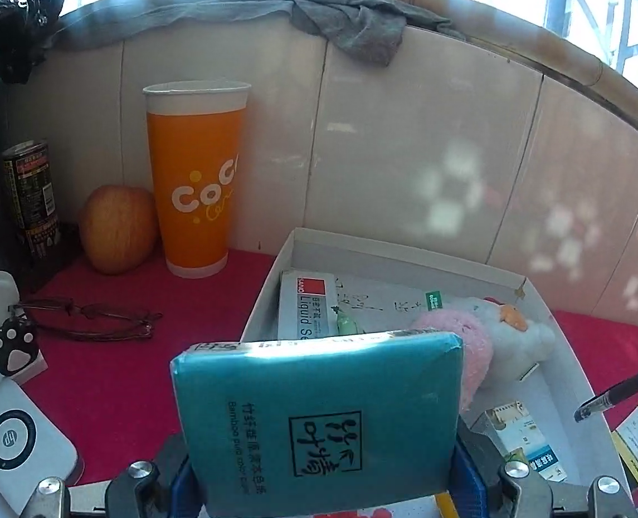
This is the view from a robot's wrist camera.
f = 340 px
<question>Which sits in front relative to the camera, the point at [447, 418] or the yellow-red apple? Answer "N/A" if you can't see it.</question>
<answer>The point at [447, 418].</answer>
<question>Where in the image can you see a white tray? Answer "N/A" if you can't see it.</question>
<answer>[549, 372]</answer>
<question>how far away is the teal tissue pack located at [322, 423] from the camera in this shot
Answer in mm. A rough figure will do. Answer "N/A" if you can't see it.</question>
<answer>Around 75 millimeters.</answer>
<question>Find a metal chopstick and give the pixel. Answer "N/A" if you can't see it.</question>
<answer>N/A</answer>
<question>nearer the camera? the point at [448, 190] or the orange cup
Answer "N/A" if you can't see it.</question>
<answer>The orange cup.</answer>
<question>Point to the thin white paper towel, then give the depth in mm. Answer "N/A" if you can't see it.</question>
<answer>N/A</answer>
